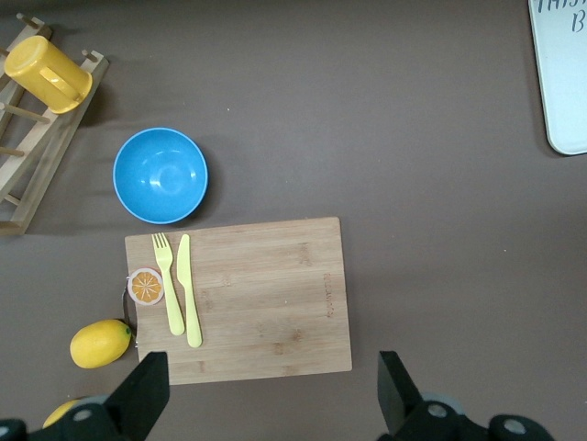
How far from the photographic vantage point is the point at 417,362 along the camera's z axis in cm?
55.3

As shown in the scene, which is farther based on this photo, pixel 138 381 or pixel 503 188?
pixel 503 188

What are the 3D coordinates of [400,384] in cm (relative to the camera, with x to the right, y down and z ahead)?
(3.5, 5.4, 12.0)

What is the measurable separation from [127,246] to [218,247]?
14.2 cm

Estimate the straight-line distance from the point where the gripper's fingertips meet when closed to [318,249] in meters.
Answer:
0.375

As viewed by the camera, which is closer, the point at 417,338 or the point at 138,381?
the point at 138,381

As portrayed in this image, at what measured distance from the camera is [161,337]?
54.6 cm

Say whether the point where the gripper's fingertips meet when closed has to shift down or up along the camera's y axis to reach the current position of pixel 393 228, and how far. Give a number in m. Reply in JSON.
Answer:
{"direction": "up", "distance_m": 0.056}

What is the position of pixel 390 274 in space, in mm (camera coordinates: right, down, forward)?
(145, 77, 549)

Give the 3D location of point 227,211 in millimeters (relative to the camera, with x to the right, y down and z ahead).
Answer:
(-106, -20, 550)

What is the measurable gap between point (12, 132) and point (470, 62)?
715mm

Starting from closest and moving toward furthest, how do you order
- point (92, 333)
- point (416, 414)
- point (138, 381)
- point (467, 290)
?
1. point (416, 414)
2. point (138, 381)
3. point (92, 333)
4. point (467, 290)

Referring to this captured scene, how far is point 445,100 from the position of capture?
53.7 centimetres

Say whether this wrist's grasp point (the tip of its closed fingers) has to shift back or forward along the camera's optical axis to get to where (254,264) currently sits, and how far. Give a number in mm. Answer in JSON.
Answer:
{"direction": "forward", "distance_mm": 374}

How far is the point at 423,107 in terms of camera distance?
53.8 centimetres

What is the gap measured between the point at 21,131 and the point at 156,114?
0.702ft

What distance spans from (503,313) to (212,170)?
1.647ft

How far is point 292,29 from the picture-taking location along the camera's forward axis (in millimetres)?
537

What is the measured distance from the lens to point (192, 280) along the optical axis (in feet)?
1.772

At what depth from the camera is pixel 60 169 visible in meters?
0.553

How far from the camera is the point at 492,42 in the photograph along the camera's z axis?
0.532 meters

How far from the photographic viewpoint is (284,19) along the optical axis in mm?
537

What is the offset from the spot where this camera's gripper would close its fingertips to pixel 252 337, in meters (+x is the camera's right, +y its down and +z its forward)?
(-0.057, 0.111, 0.380)

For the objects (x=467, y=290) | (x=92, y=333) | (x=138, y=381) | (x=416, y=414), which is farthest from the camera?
(x=467, y=290)

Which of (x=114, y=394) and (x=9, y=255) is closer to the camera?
(x=114, y=394)

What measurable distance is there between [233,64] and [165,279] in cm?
34.3

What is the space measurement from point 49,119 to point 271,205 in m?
0.336
